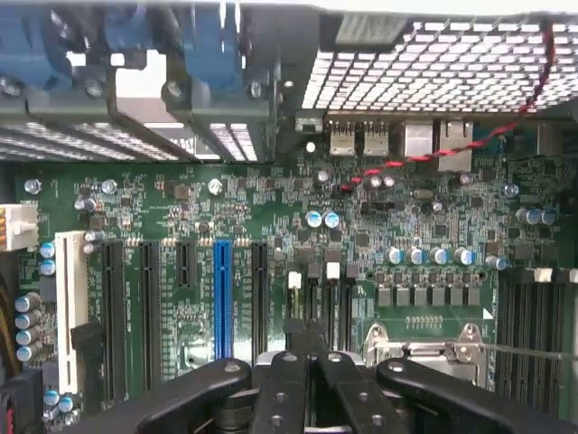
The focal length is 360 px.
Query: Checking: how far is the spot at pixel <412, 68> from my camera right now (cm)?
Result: 11.3 cm
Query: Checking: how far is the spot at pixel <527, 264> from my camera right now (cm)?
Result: 20.5 cm
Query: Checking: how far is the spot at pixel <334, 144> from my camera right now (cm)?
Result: 18.6 cm
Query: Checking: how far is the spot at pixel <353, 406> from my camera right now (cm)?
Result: 8.0 cm
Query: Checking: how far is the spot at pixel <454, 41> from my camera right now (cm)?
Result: 9.4 cm
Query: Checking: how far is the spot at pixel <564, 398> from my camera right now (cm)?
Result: 21.2 cm
